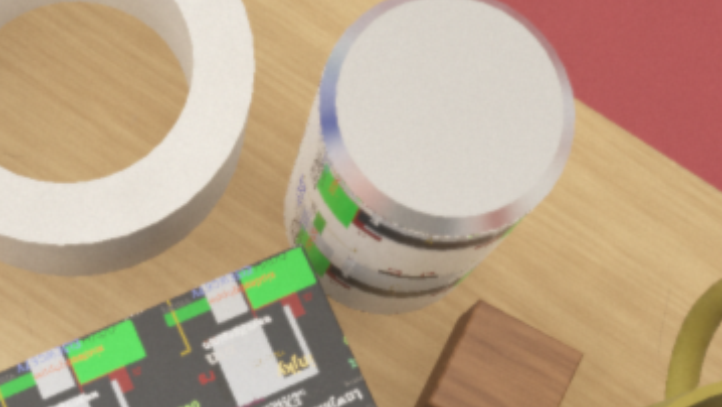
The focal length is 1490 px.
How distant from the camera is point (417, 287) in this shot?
0.436 meters

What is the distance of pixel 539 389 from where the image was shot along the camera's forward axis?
44.9 cm

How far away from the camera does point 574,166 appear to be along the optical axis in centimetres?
50.6

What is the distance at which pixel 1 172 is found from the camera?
0.432 meters

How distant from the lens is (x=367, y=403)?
0.417 metres

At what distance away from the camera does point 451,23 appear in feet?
1.251

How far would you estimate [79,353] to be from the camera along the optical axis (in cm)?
41.0
